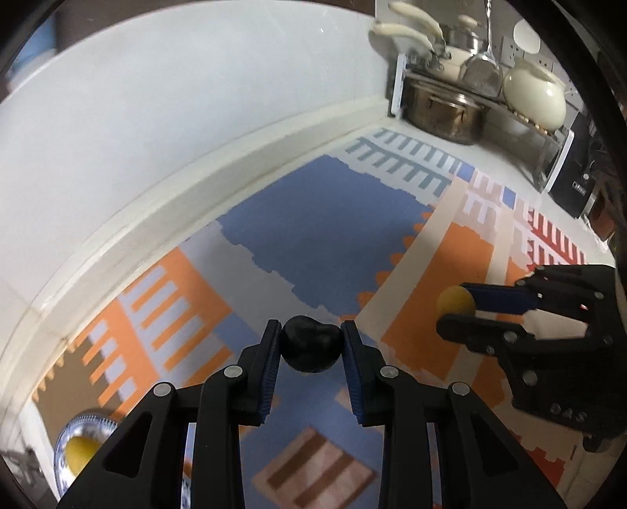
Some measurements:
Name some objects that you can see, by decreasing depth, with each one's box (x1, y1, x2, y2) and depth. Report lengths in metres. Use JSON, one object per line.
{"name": "stainless steel pot", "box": [403, 80, 487, 144], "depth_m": 0.353}
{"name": "patterned placemat", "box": [33, 129, 586, 508], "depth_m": 0.240}

